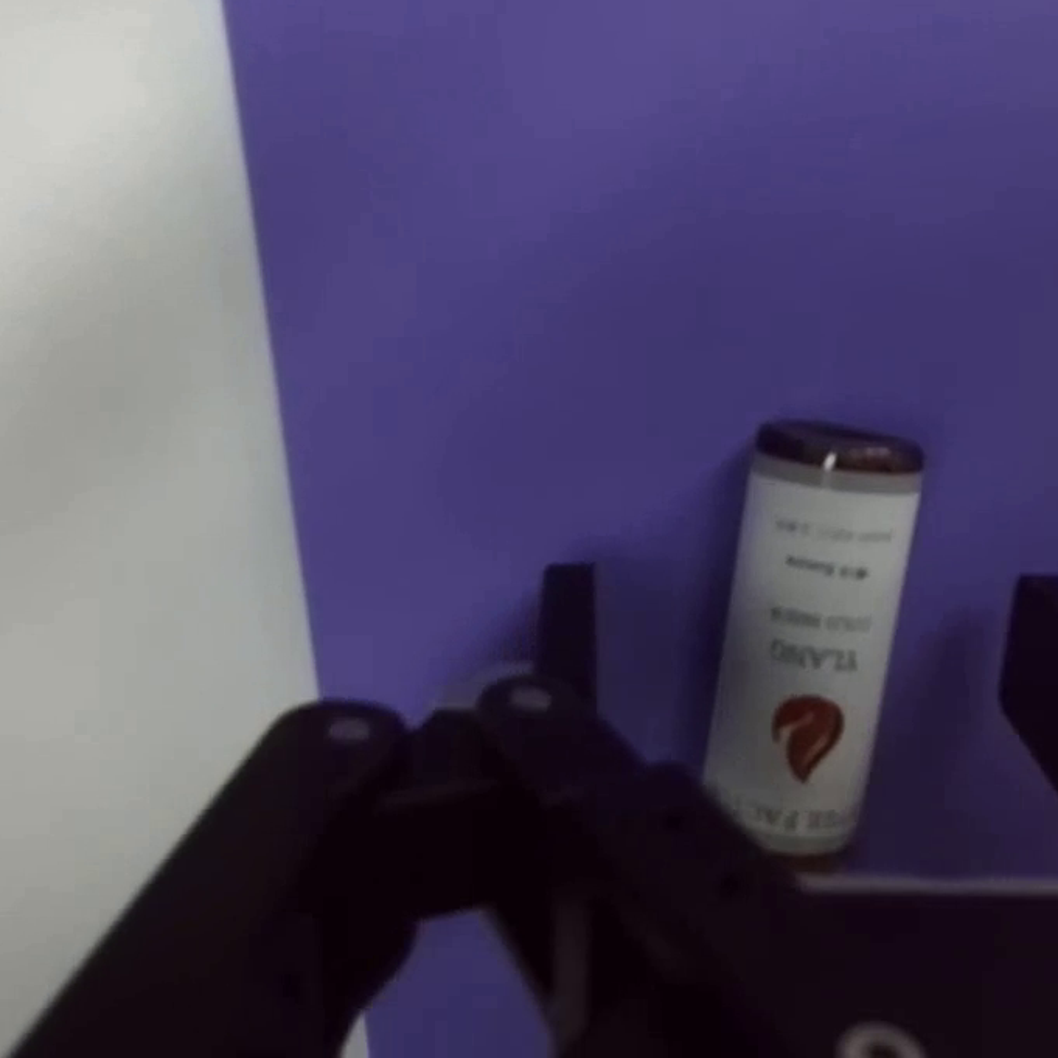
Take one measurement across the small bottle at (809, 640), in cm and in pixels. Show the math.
True size ≈ 2.3 cm
Edge pixels: (726, 625), (888, 655)
Apparent size = √((888 − 726)² + (655 − 625)²) = 165 px
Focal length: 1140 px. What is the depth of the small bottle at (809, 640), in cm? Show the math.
Distance = focal length × true size ÷ apparent size = 1140 × 2.3 ÷ 165 = 15.9 cm
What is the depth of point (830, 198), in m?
0.167
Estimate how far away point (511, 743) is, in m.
0.115
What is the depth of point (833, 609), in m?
0.155
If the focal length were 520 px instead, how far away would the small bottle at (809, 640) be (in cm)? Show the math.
Distance = focal length × true size ÷ apparent size = 520 × 2.3 ÷ 165 = 7.2 cm
